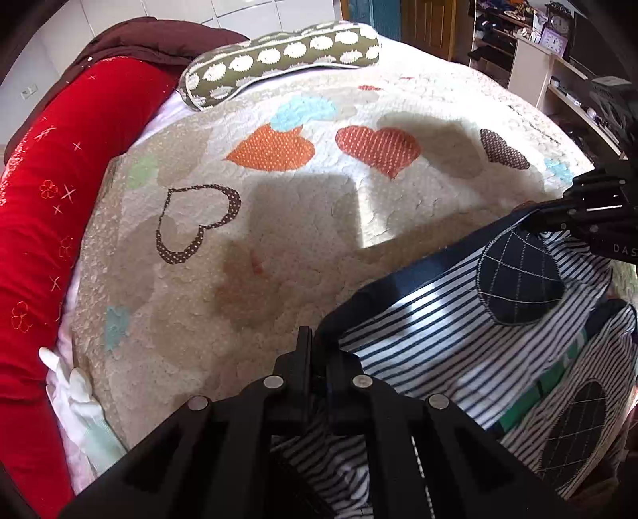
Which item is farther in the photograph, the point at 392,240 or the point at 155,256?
the point at 155,256

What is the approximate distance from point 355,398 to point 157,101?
2.379 feet

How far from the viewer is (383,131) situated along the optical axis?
24.0cm

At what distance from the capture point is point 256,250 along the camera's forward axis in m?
0.193

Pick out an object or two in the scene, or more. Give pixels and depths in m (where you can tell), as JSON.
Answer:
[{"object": "beige quilt", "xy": [287, 224], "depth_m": 0.200}, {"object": "long red bolster", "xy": [60, 192]}, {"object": "olive dotted pillow", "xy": [279, 60], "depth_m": 0.325}, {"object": "striped pants", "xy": [447, 343], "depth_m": 0.134}]

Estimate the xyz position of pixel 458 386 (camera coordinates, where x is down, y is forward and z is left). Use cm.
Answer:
(6.7, 11.1, -8.0)

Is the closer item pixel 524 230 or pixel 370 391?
pixel 370 391

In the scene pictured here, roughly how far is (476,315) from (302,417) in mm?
134

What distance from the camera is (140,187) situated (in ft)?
0.892

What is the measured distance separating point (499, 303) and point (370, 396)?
13.2cm

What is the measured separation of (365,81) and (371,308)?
389 mm

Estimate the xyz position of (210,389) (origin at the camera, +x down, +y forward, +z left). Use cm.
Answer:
(8.5, 14.5, 7.5)

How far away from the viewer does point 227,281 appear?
0.601 ft

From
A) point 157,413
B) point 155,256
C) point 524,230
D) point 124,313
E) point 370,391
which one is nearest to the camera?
point 370,391

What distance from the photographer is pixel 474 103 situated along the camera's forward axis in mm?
268

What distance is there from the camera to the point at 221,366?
0.500 ft

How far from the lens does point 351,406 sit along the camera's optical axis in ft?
0.230

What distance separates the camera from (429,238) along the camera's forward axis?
17.6 cm
